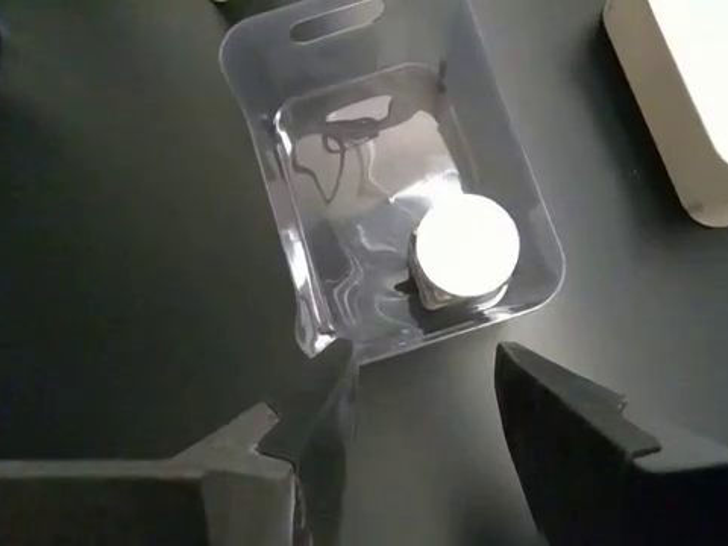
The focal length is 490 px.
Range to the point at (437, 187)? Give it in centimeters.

33.2

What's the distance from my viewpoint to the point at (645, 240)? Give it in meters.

0.319

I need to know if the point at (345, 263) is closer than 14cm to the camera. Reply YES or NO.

NO

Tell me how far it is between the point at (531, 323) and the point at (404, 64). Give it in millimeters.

195

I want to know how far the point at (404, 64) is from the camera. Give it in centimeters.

33.1

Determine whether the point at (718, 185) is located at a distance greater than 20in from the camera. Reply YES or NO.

NO

